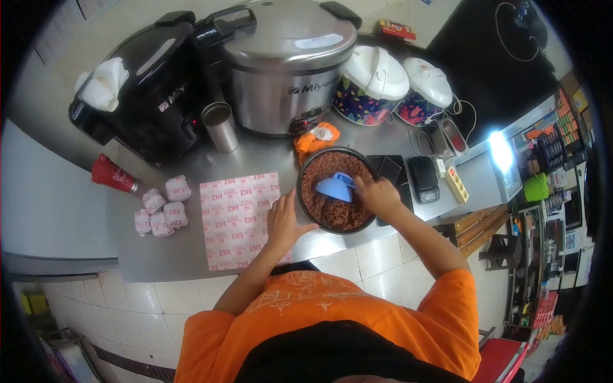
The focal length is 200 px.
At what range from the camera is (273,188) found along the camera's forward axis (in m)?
0.598

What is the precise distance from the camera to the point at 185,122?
0.454 metres

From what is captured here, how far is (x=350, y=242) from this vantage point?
59.8 cm

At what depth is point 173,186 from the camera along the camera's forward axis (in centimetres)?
50.3

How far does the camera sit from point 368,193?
41.6 cm

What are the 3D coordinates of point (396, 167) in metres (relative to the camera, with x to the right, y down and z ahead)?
(0.351, -0.093, 0.650)

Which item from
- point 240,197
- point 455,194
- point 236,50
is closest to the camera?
point 236,50

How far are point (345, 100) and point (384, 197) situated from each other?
375 millimetres

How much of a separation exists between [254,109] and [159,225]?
1.481 feet

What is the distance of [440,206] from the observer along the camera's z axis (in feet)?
2.150

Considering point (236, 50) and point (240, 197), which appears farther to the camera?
point (240, 197)

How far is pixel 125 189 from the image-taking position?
456mm

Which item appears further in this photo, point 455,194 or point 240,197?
point 455,194

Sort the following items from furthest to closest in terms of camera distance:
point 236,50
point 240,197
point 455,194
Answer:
point 455,194
point 240,197
point 236,50

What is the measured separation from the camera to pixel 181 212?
502 millimetres

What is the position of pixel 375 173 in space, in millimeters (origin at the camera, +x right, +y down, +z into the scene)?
(219, -56, 535)

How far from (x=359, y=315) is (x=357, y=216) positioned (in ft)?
1.020

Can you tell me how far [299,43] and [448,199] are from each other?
2.615 ft

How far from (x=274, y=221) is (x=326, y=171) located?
224 mm

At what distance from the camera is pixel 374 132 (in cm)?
72.1

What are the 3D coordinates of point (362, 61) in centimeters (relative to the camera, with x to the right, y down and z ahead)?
(19.7, -41.0, 48.9)

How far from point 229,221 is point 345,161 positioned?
38.0 centimetres
